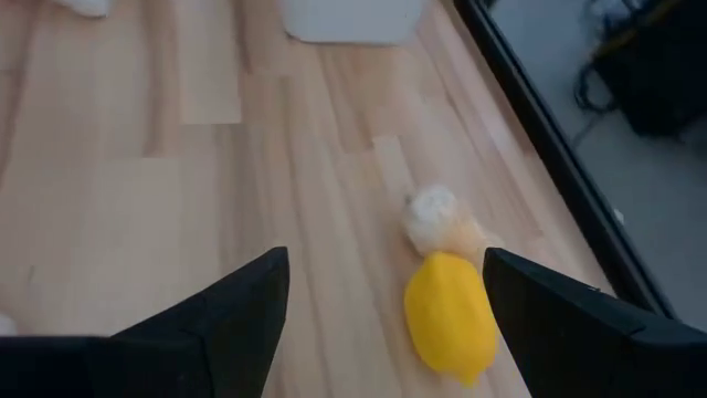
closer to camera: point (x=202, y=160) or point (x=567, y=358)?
point (x=567, y=358)
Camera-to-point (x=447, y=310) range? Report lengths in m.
0.184
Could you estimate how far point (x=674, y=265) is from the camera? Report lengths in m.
1.397
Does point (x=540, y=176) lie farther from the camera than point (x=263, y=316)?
Yes
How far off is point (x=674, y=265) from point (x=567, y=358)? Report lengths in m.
1.803
